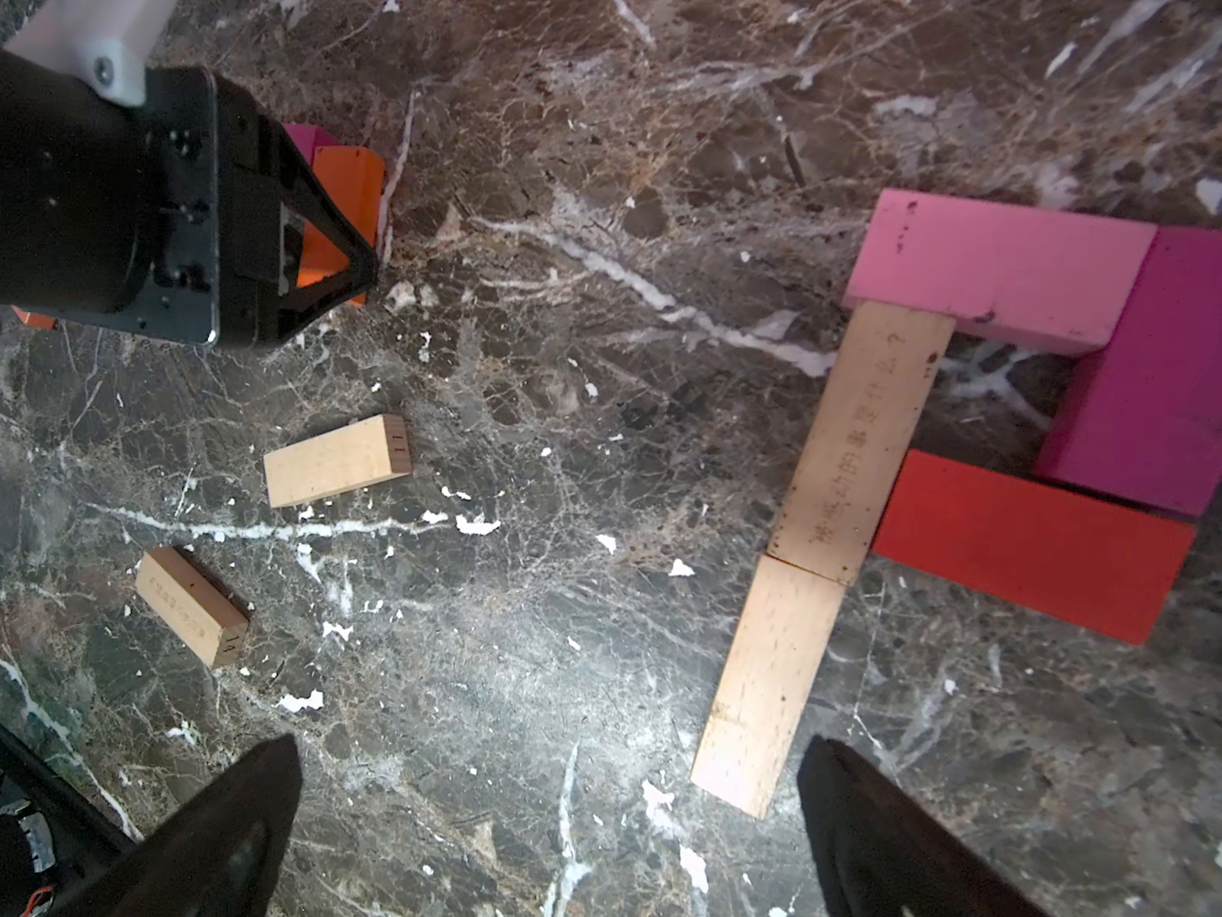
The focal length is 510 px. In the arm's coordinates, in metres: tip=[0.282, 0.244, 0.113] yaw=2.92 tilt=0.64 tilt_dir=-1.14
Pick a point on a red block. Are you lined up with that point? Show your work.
Red block: at (1058, 552)
Going straight down, the gripper lands at: (661, 630)
Gap right in the picture ≈ 0.104 m
Gap up in the picture ≈ 0.034 m
Picture right, in the arm's axes = (cos(yaw), sin(yaw)) = (cos(2.92), sin(2.92)) = (-0.976, 0.220)
Picture up, in the arm's axes = (-sin(yaw), cos(yaw)) = (-0.220, -0.976)
Move = gap right · picture right + gap up · picture up = 0.104 · (-0.976, 0.220) + 0.034 · (-0.220, -0.976) = (-0.109, -0.010) m
Target = tip + move = (0.282, 0.244) + (-0.109, -0.010) = (0.173, 0.234) m
Distance to move = √((-0.109)² + (-0.010)²) = 0.109 m
Lined up (within 0.02 m)? 0.109 ≥ 0.02, so no
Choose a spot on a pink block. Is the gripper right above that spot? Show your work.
Pink block: at (1027, 272)
Going straight down, the gripper lands at: (661, 630)
Gap right in the picture ≈ 0.098 m
Gap up in the picture ≈ 0.101 m
Picture right, in the arm's axes = (cos(yaw), sin(yaw)) = (cos(2.92), sin(2.92)) = (-0.976, 0.220)
Picture up, in the arm's axes = (-sin(yaw), cos(yaw)) = (-0.220, -0.976)
Move = gap right · picture right + gap up · picture up = 0.098 · (-0.976, 0.220) + 0.101 · (-0.220, -0.976) = (-0.118, -0.077) m
Target = tip + move = (0.282, 0.244) + (-0.118, -0.077) = (0.164, 0.167) m
Distance to move = √((-0.118)² + (-0.077)²) = 0.141 m
Lined up (within 0.02 m)? 0.141 ≥ 0.02, so no
